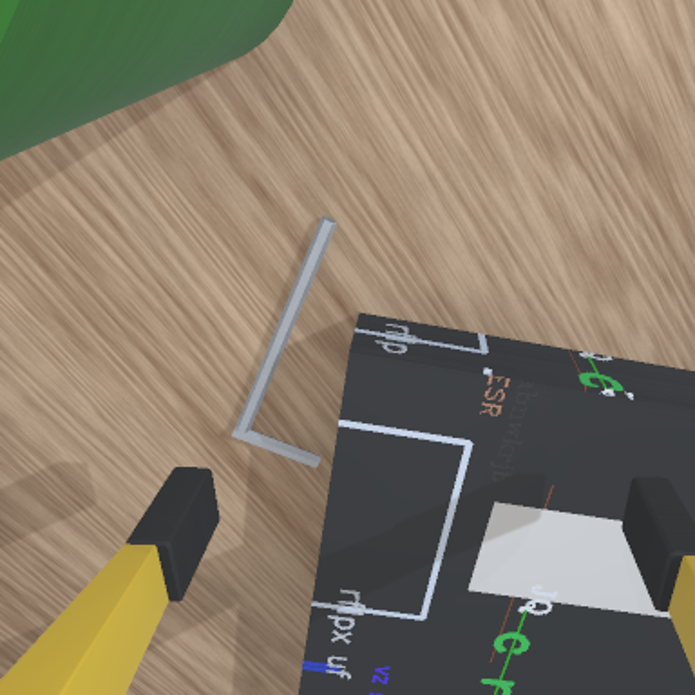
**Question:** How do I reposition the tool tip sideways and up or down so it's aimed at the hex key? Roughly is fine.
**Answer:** You'd go 3 centimetres left and 2 centimetres up.

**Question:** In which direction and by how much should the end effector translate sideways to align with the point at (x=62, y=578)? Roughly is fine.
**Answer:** 11 centimetres left to line up with the point at (x=62, y=578).

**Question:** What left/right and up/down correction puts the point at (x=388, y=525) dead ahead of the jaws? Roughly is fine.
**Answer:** Shift it 1 centimetre left and 2 centimetres down.

